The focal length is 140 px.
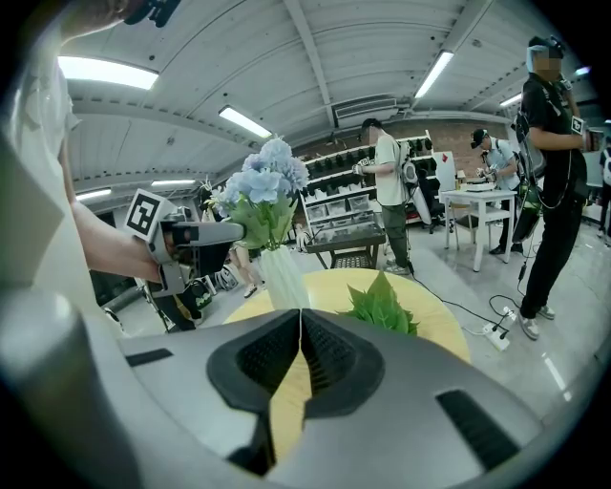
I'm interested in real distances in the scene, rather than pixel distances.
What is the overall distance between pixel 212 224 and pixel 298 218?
3660 mm

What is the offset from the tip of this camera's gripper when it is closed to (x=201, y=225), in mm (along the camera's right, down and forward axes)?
(-135, -72, 70)

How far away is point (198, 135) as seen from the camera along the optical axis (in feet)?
6.599

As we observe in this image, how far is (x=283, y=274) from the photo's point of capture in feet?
0.791

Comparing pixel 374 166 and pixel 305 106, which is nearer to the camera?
pixel 374 166

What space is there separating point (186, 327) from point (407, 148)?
304.4cm

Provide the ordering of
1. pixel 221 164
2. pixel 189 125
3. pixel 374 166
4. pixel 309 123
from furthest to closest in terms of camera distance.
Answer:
pixel 221 164, pixel 309 123, pixel 189 125, pixel 374 166

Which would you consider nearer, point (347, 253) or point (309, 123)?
point (347, 253)

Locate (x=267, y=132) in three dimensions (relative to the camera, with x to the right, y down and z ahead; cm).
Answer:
(-68.6, -203.5, 232.5)

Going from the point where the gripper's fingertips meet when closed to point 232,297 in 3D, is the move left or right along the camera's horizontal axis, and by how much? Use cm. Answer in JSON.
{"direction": "left", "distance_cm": 106.4}

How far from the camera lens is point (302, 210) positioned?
369.6 centimetres

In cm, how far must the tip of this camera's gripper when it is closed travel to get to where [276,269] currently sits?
14.1

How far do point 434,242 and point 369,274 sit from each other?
2.280 metres

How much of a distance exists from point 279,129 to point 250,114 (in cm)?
94.1

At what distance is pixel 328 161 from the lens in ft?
8.980

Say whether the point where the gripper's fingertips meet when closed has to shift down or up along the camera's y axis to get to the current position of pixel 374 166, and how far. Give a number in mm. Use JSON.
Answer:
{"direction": "up", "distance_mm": 738}

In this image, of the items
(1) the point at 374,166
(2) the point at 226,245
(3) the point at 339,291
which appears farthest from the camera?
(1) the point at 374,166

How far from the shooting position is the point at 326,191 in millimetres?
3015

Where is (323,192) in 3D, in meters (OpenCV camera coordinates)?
(0.414, -1.019, 3.020)

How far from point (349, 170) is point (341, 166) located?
20.1cm

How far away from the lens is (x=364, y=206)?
9.158 feet

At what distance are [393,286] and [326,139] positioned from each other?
12.539 ft

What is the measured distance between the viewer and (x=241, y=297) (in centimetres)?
191.2

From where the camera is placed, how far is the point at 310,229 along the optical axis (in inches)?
131.62

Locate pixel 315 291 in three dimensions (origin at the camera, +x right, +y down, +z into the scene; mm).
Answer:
(37, 170, 452)

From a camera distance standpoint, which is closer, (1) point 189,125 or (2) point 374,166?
(2) point 374,166

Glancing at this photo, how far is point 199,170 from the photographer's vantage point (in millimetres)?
3487
